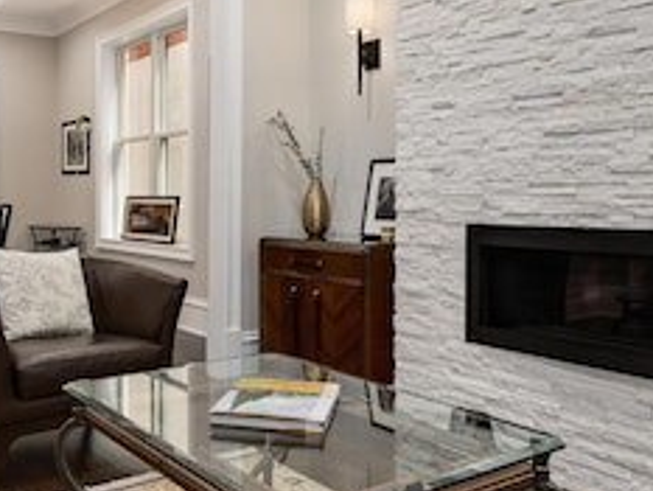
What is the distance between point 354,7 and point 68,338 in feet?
7.45

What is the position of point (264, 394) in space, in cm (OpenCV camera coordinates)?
(-19, 40, 203)

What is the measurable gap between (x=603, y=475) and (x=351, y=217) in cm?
190

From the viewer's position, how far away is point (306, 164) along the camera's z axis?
4251 mm

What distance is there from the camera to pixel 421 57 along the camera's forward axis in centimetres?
327

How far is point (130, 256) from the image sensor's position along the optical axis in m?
6.05

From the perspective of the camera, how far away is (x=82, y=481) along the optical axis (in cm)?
267

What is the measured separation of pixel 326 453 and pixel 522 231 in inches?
57.5

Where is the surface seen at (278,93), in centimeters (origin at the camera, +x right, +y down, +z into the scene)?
(-31, -90, 426)

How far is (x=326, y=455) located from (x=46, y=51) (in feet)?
21.6

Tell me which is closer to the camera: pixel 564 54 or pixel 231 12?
pixel 564 54

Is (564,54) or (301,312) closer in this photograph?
(564,54)

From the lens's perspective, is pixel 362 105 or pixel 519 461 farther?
pixel 362 105

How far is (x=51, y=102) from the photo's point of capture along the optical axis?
23.6 ft

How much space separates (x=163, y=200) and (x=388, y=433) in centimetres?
421

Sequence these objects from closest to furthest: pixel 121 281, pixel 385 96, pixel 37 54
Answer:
pixel 121 281, pixel 385 96, pixel 37 54

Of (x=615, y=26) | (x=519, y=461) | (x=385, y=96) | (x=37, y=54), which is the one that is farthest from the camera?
(x=37, y=54)

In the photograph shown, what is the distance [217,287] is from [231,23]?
1.49 metres

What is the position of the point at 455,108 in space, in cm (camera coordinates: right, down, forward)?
(51, -59, 314)

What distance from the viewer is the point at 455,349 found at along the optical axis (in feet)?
10.5

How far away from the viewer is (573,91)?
2.74 metres

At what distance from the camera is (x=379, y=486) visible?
153 centimetres

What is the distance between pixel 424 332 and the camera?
131 inches
